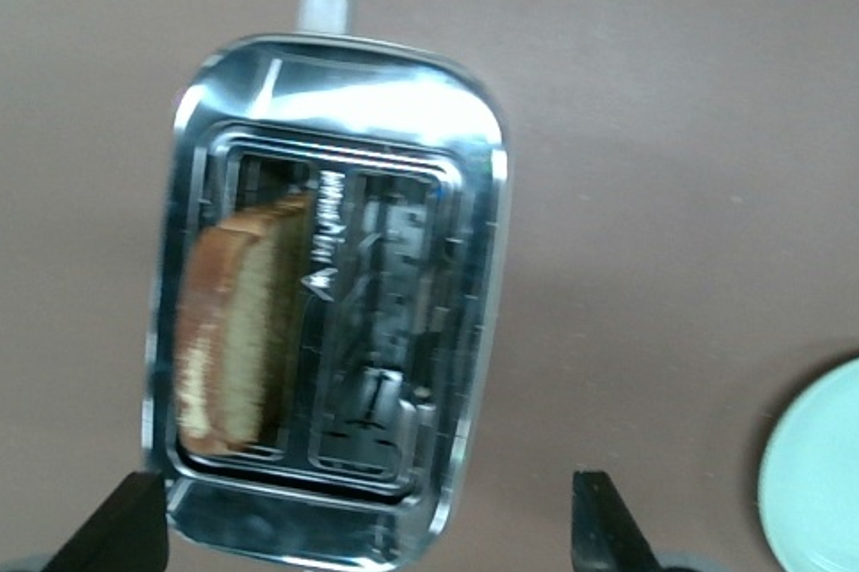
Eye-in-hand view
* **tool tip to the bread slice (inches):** 5.3
